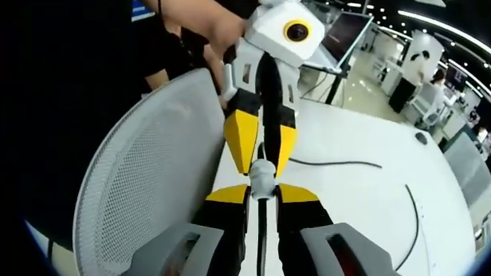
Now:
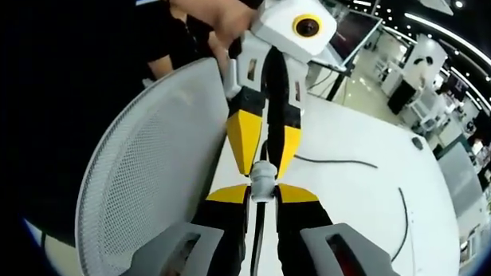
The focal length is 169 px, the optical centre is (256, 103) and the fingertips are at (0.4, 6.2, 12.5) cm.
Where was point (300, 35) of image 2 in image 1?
[290, 40]
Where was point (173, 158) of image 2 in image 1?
[171, 164]
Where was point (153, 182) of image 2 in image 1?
[152, 187]
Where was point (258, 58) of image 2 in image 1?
[252, 63]
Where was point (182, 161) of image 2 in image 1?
[181, 168]
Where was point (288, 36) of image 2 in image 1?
[280, 41]
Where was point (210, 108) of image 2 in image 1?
[206, 117]
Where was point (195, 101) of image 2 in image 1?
[192, 110]
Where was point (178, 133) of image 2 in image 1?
[175, 141]
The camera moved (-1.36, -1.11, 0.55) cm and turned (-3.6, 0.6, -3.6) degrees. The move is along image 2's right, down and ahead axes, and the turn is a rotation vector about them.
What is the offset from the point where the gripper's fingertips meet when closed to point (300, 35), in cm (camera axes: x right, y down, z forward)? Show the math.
In image 1: (290, 40)
Lens distortion: too large to triangulate
Depth by eye ≈ 14.7 cm
Right of the camera ≈ 4.1 cm
Down from the camera ≈ -6.4 cm
From the fingertips = (right, down, depth) − fingertips = (4.1, -6.4, 14.7) − (0.4, 6.2, 12.5) = (3.7, -12.6, 2.2) cm
Between the fingers? no
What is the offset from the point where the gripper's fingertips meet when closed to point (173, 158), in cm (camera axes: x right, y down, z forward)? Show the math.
In image 1: (171, 164)
Lens distortion: too large to triangulate
Depth by eye ≈ 24.5 cm
Right of the camera ≈ -13.8 cm
Down from the camera ≈ 9.1 cm
From the fingertips = (right, down, depth) − fingertips = (-13.8, 9.1, 24.5) − (0.4, 6.2, 12.5) = (-14.2, 2.9, 12.0) cm
Between the fingers? no
